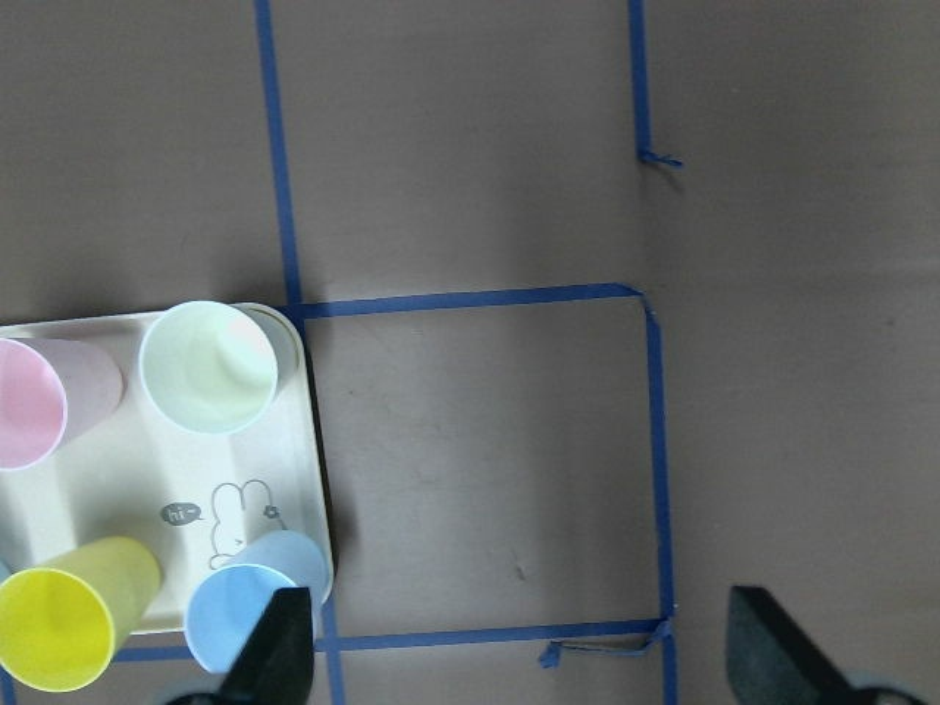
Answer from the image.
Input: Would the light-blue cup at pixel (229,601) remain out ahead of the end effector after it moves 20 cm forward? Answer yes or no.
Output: yes
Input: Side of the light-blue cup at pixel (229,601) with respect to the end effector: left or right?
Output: left
